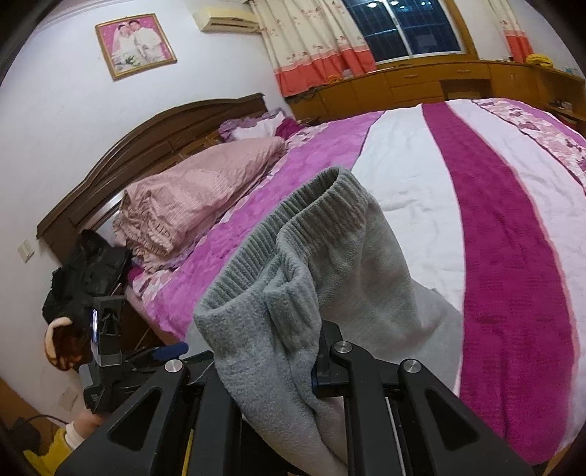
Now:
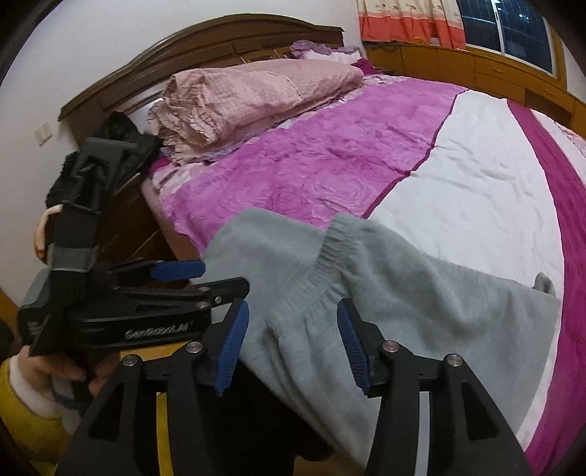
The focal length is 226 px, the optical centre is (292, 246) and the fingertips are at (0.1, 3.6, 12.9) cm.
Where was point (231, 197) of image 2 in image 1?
[194, 297]
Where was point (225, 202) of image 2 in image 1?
[190, 303]
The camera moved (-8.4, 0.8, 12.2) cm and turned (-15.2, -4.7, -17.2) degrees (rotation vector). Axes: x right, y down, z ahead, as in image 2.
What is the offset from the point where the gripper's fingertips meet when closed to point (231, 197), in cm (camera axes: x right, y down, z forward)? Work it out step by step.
Match in image 1: (194, 297)
Lens distortion: too large to triangulate
Depth by eye ≈ 35.0 cm
Right of the camera ≈ -9.8 cm
Down from the camera ≈ -7.9 cm
Offset = (right, down, depth) - fingertips = (-9.8, -7.9, 35.0) - (0.1, 3.6, 12.9) = (-9.9, -11.5, 22.1) cm
Between the fingers? no
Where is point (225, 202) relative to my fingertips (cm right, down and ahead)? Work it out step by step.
Match in image 1: (190, 303)
Lens distortion: too large to triangulate
Depth by eye ≈ 33.6 cm
Right of the camera ≈ -10.4 cm
Down from the camera ≈ -6.8 cm
Offset = (right, down, depth) - fingertips = (-10.4, -6.8, 33.6) - (0.1, 3.6, 12.9) = (-10.5, -10.4, 20.7) cm
Between the fingers? no
